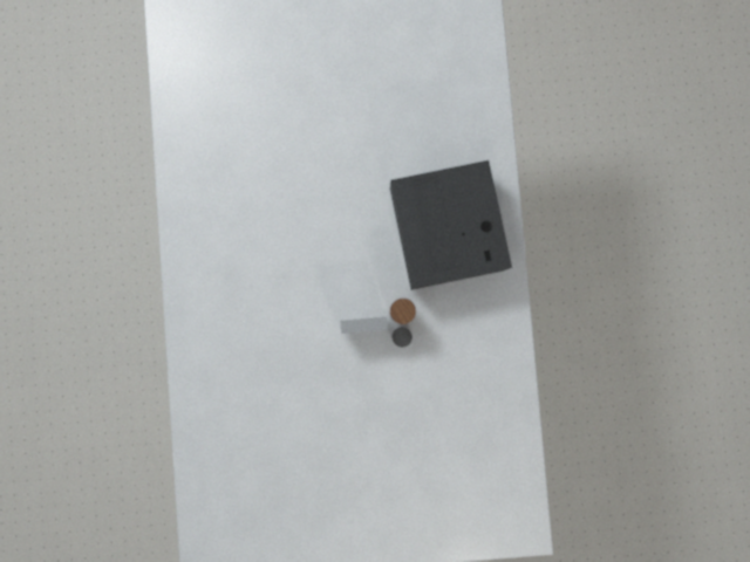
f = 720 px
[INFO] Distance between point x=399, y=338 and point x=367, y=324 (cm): 6
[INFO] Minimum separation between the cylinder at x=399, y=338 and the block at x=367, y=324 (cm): 1
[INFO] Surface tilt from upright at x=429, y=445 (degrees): 90
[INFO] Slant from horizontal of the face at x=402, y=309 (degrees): 0
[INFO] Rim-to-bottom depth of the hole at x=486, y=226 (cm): 2
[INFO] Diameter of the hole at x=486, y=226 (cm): 2
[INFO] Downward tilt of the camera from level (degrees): 87
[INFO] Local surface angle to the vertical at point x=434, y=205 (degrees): 90
